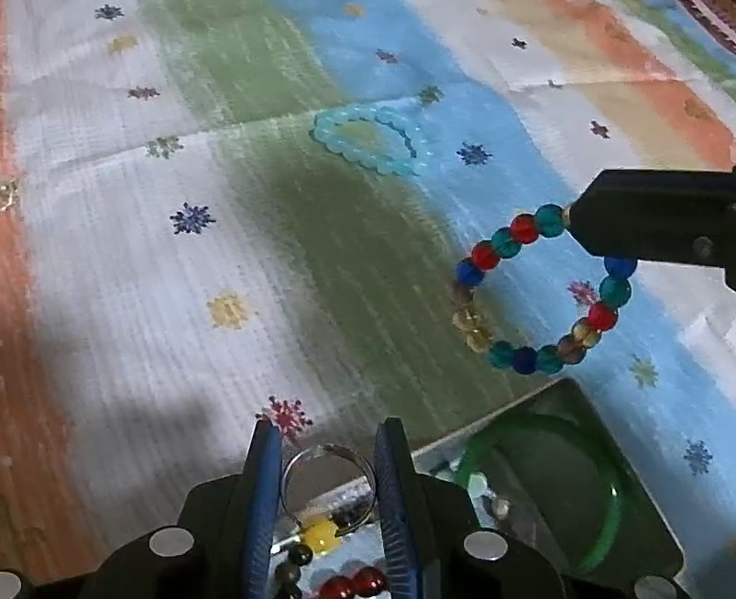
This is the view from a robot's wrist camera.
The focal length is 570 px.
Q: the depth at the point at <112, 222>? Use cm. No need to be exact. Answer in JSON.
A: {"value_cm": 27}
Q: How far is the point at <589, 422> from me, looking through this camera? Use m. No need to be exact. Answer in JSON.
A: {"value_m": 0.20}
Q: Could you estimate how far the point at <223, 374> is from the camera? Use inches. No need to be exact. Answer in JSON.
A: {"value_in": 10}
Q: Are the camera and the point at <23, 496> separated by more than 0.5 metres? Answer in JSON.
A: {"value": false}
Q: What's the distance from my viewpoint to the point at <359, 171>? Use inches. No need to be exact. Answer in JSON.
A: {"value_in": 13}
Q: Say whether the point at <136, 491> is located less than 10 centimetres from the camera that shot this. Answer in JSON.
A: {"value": false}
